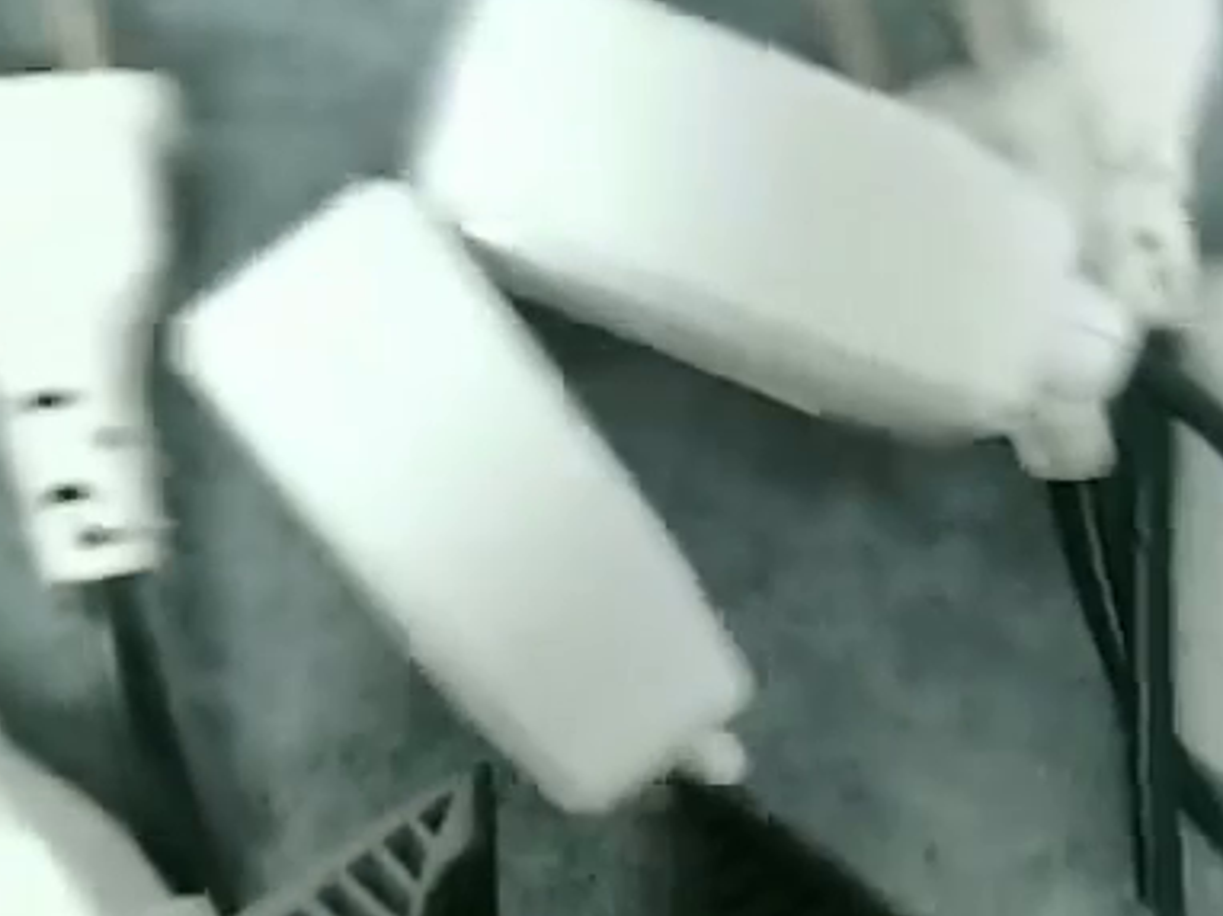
To grasp the white oblong socket, what opening width is needed?
2.0 centimetres
Longest visible extent of the white oblong socket?
4.7 centimetres
